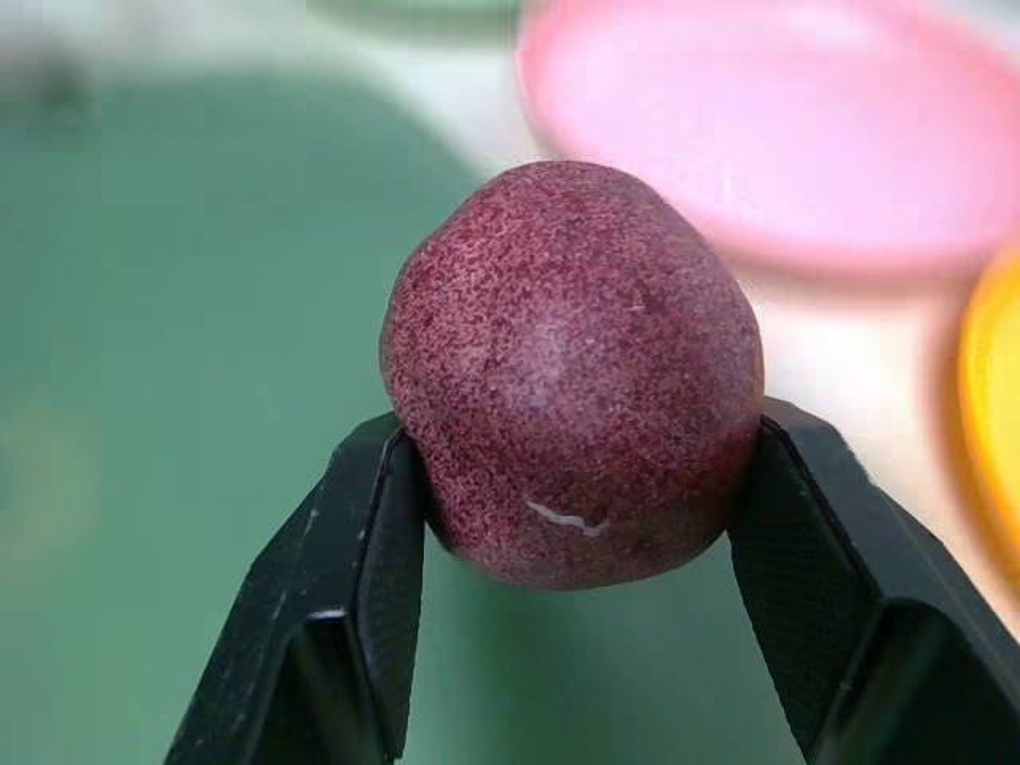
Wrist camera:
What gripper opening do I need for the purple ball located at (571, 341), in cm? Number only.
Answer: 4.6
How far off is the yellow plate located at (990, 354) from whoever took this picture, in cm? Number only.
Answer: 17.6
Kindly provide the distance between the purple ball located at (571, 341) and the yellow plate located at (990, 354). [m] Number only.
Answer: 0.168
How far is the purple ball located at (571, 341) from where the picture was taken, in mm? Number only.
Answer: 71
